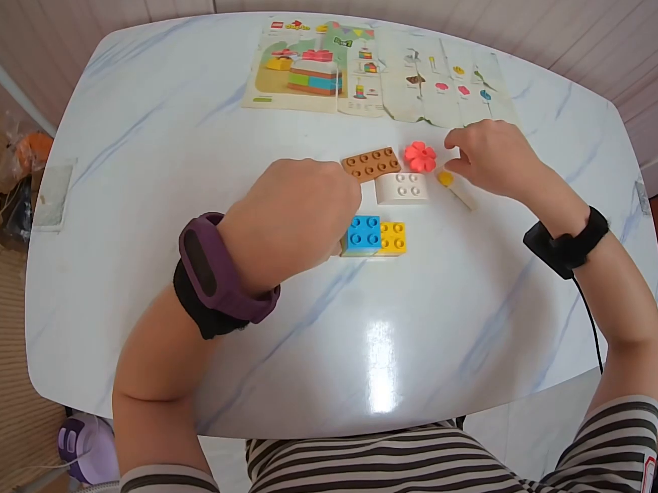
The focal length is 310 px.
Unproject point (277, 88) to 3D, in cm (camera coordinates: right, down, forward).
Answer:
(-6.9, -20.3, 35.9)

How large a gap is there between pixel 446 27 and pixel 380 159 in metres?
0.352

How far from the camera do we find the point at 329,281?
0.322m

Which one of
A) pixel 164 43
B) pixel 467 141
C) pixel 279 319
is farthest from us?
pixel 164 43

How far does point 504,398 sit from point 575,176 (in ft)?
1.248

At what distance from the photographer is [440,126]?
14.69 inches

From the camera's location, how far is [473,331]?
0.325 m

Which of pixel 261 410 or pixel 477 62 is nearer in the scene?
pixel 261 410

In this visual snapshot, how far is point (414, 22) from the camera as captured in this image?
0.432m

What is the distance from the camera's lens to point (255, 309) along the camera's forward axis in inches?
6.53

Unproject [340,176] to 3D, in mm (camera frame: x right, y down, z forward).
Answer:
(8, -46, 200)

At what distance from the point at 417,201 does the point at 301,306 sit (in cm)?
16.9

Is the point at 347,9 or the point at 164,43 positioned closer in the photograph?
the point at 164,43

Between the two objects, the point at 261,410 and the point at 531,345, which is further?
the point at 531,345

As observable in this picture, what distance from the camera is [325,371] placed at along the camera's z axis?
300 millimetres

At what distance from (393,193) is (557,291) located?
27.9 centimetres

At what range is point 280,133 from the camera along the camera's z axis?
1.148ft

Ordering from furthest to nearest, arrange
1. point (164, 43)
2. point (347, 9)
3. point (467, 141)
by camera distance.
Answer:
point (347, 9) > point (164, 43) > point (467, 141)

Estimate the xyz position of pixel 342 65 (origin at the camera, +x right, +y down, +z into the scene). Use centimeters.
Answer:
(1.5, -25.3, 38.1)

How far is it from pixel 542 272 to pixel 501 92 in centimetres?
30.2

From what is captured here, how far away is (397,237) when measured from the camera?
12.06 inches

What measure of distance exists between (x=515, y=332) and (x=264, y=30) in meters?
0.554

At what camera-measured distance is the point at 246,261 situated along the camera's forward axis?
0.546ft
